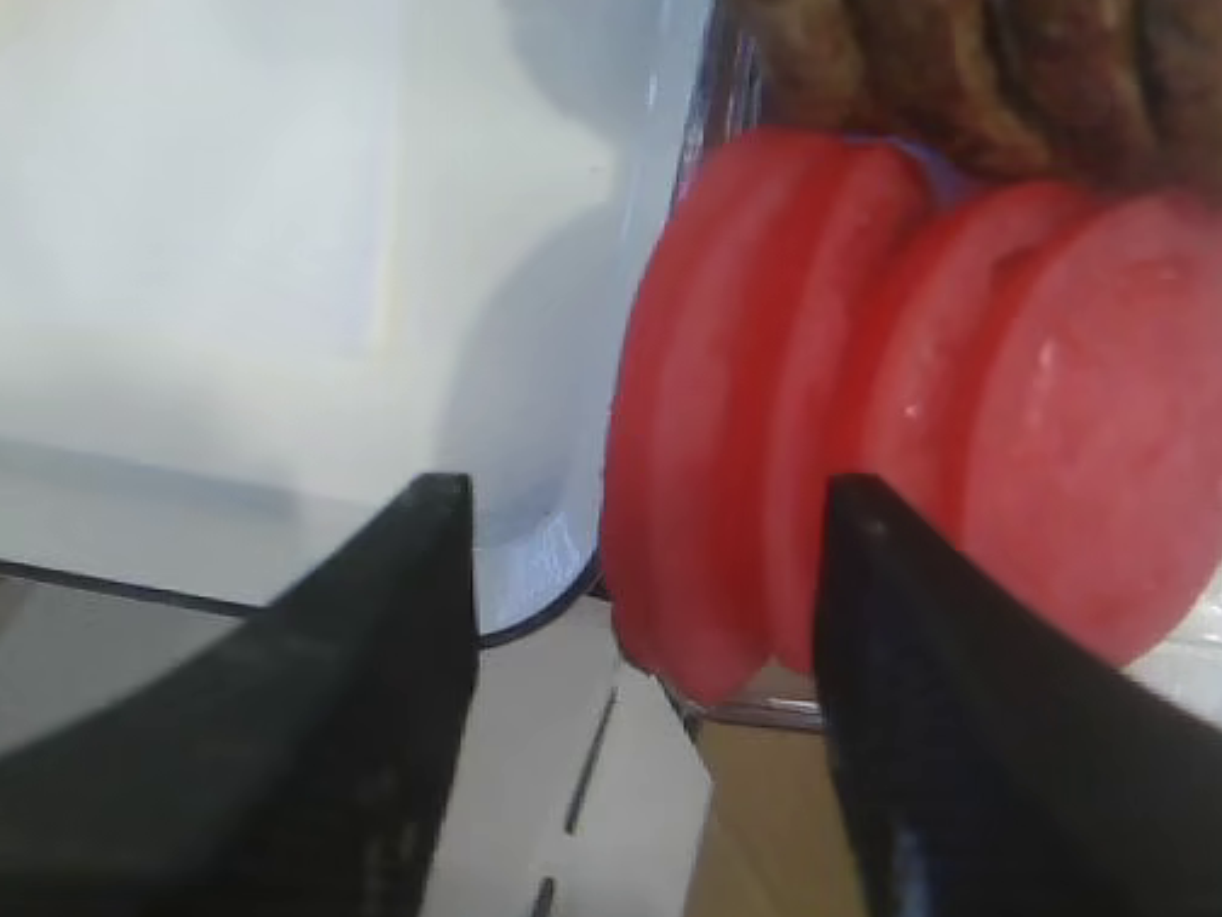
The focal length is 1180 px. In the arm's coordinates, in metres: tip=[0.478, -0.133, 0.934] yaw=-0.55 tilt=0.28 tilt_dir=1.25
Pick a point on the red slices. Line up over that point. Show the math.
Red slices: pixel (961, 406)
Spot straight below the gripper: (660, 492)
Gap right in the picture ≈ 0.044 m
Gap up in the picture ≈ 0.006 m
Picture right, in the arm's axes = (cos(yaw), sin(yaw)) = (cos(-0.55), sin(-0.55)) = (0.853, -0.523)
Picture up, in the arm's axes = (-sin(yaw), cos(yaw)) = (0.523, 0.853)
Move = gap right × picture right + gap up × picture up = 0.044 × (0.853, -0.523) + 0.006 × (0.523, 0.853) = (0.041, -0.018) m
Goal = tip + move = (0.478, -0.133) + (0.041, -0.018) = (0.519, -0.151) m
Distance to move = √(0.041² + (-0.018)²) = 0.045 m
Already lined up (within 0.02 m)? 0.045 ≥ 0.02, so no
